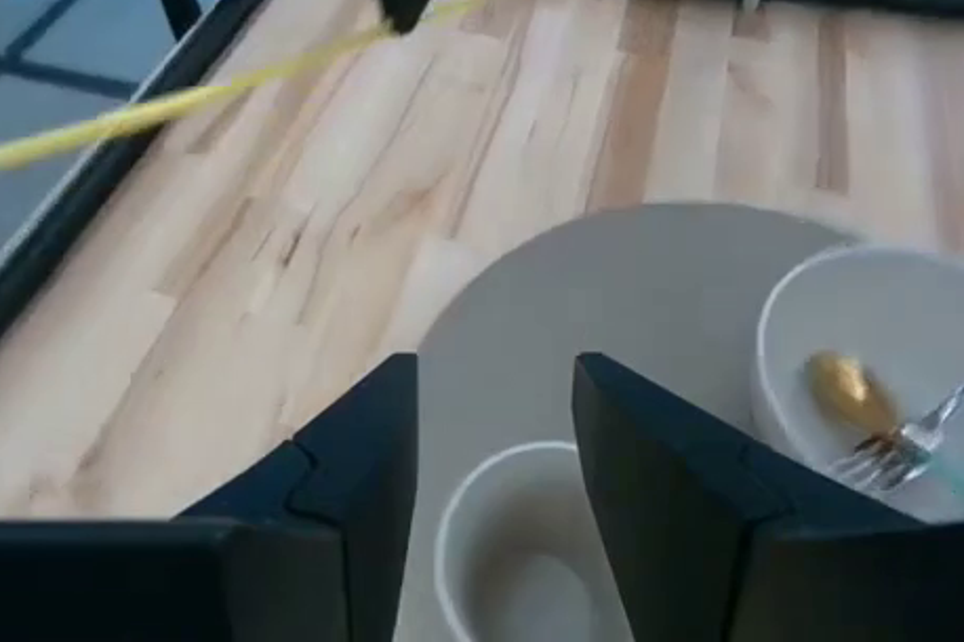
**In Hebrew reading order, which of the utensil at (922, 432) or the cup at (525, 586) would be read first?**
The utensil.

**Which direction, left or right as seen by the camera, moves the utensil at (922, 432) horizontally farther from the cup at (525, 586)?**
Right.

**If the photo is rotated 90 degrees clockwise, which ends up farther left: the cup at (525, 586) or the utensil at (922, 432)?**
The cup.

